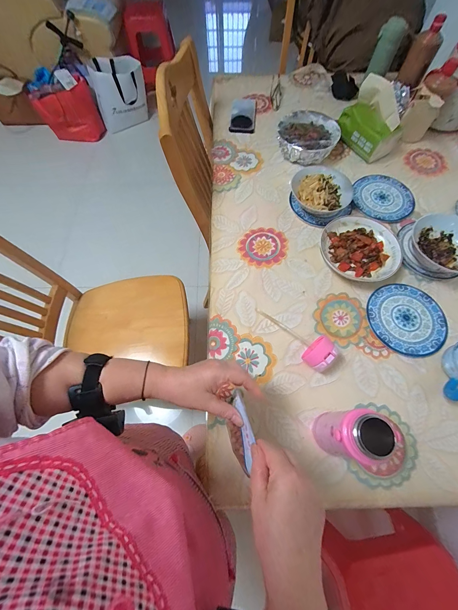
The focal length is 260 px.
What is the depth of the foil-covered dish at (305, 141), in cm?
76.0
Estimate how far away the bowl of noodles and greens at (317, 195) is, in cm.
67.1
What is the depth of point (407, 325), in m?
0.556
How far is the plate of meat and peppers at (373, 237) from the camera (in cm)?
61.5
